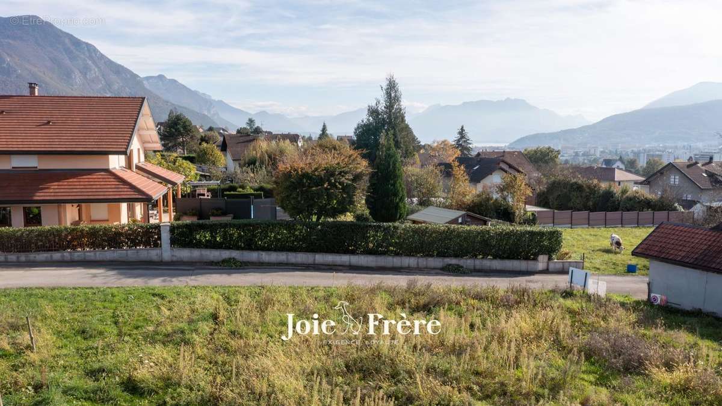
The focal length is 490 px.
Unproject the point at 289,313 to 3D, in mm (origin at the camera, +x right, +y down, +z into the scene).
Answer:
(-1901, 2927, 12828)

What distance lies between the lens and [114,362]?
32.0 feet

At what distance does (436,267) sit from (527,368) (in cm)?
1085

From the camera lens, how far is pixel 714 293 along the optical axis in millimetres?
15016

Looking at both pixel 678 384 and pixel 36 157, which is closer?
pixel 678 384

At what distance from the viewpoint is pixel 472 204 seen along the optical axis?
116ft

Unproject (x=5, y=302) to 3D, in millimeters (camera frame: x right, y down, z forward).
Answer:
(-9609, 2685, 13125)

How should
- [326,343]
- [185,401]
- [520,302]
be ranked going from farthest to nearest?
[520,302], [326,343], [185,401]

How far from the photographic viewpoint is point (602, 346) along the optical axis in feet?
36.0

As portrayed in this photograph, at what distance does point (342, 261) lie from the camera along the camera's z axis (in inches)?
798

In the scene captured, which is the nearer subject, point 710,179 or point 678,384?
point 678,384

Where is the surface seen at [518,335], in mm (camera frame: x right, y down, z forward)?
(3689, 3106, 11336)

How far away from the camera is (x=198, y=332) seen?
11430 millimetres

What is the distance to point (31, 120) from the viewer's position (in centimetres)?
2372

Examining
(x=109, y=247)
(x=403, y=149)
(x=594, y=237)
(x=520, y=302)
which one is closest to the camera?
(x=520, y=302)

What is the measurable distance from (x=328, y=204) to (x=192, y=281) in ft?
22.6

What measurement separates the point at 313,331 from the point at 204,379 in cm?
310

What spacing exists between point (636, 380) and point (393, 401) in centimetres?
505

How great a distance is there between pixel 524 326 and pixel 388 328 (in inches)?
129

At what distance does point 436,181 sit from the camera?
3884 cm

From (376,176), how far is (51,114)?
1673 centimetres

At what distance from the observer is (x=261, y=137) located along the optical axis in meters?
67.1

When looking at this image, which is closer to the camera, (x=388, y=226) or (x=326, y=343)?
(x=326, y=343)
